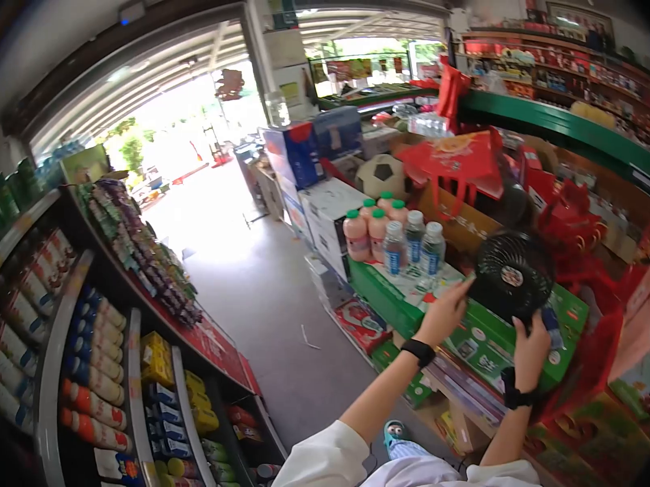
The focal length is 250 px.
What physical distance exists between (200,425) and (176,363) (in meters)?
0.255

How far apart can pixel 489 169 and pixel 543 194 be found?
0.249 meters

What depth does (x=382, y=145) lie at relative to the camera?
1.249m

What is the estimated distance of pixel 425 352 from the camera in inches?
13.00

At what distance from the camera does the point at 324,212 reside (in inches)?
32.35

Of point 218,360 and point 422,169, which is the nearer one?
point 422,169

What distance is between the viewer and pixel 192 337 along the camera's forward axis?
0.908 m

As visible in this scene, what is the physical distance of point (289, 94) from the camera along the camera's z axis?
2.217 meters

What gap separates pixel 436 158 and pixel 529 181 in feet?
1.192

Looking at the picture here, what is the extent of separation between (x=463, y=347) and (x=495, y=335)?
0.119 meters

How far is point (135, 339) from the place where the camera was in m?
0.562

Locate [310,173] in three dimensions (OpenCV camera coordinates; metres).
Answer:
(-0.057, -0.266, 0.925)

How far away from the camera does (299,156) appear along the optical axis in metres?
0.859

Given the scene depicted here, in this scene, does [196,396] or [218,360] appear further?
[218,360]

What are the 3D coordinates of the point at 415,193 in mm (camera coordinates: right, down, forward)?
(333, -184, 869)

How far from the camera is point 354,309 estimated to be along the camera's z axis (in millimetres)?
1485

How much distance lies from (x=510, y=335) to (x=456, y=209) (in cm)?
46.1

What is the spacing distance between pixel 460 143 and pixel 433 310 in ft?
2.322

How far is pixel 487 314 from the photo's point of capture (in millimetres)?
359

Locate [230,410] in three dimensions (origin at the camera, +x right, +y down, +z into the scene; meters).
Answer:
(-0.483, 0.834, 0.982)
